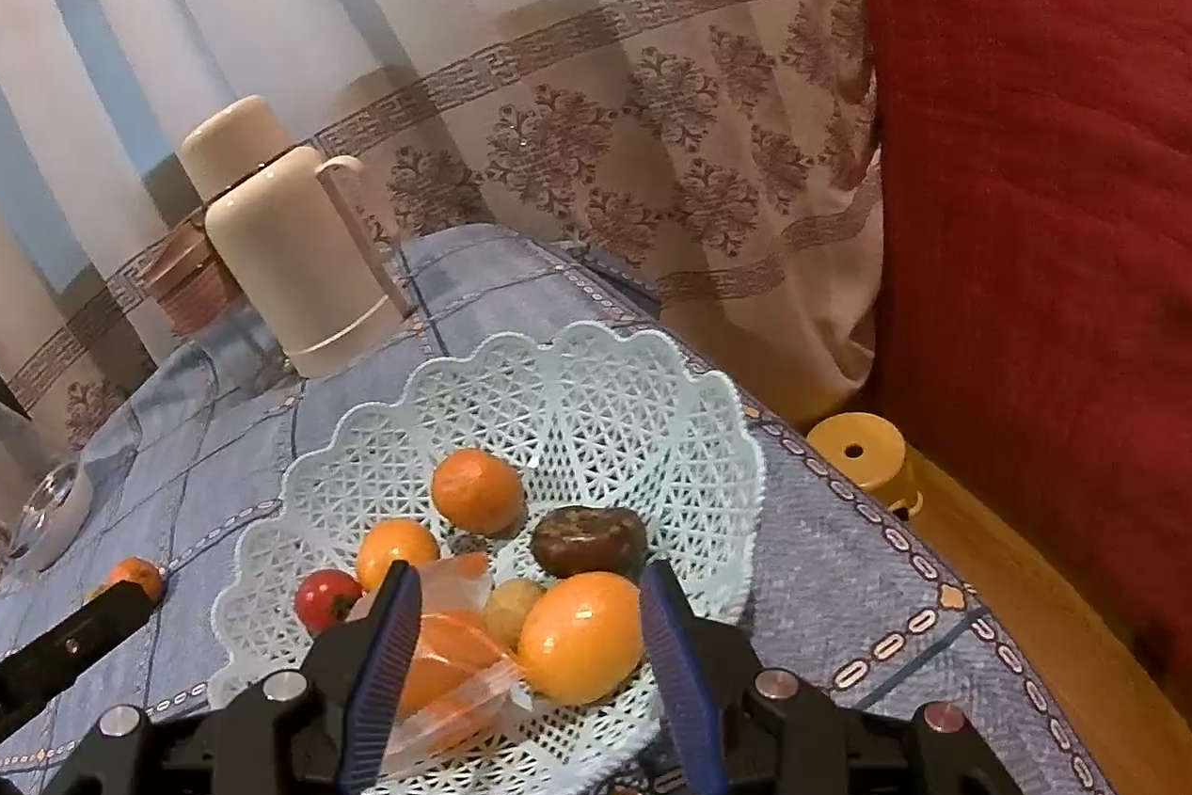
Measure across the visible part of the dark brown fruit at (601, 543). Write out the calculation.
Actual span: about 4.1 cm
Endpoints: (530, 541), (648, 545)
Span in pixels = sqrt((648 - 530)^2 + (545 - 541)^2) = 118 px
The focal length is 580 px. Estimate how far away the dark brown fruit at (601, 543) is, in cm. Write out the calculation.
Depth = focal length * actual span / span in pixels = 580 * 4.1 / 118 = 20.2 cm
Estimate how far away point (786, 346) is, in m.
0.86
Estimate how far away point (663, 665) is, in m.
0.10
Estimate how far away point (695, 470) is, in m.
0.20
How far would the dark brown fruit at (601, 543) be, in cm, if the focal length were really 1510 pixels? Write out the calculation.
Depth = focal length * actual span / span in pixels = 1510 * 4.1 / 118 = 52.5 cm
